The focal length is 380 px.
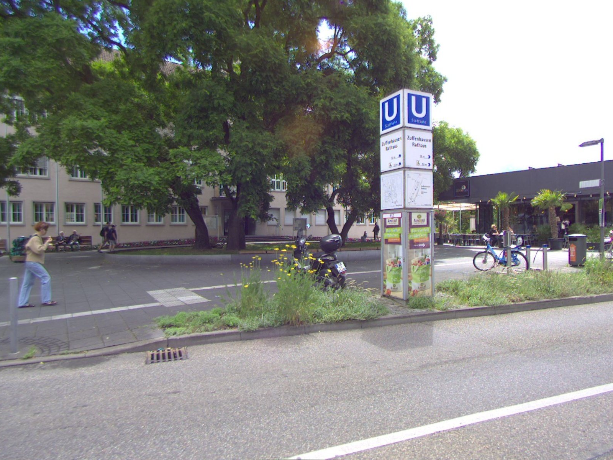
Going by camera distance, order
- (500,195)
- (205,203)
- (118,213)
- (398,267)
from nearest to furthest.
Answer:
(398,267) < (500,195) < (118,213) < (205,203)

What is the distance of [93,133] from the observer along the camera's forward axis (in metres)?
10.3

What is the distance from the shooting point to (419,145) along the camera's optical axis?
752 cm

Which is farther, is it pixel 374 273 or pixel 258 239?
pixel 258 239

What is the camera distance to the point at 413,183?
7.44m

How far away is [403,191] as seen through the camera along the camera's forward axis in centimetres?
736

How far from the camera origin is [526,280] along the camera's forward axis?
8.74m

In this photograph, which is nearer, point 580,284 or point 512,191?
point 580,284

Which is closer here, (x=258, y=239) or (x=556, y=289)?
(x=556, y=289)

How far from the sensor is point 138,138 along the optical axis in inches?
480

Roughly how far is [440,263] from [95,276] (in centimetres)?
1132

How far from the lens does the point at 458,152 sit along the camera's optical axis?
823 inches

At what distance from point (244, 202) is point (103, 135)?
4.60 metres

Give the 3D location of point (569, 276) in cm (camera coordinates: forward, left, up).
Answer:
(995, -683, -117)

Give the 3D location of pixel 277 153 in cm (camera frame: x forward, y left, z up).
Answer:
(1227, 96, 238)

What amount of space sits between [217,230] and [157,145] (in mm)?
22213

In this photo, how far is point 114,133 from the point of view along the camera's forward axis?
11294 mm

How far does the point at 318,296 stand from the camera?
691cm

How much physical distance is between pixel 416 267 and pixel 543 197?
57.3ft

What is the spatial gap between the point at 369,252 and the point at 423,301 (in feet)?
30.0

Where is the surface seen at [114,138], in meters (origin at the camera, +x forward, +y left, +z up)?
(11.14, 5.72, 2.60)

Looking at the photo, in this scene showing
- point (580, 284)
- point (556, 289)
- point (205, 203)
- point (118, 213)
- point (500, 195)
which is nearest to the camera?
point (556, 289)

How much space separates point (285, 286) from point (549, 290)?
6381mm
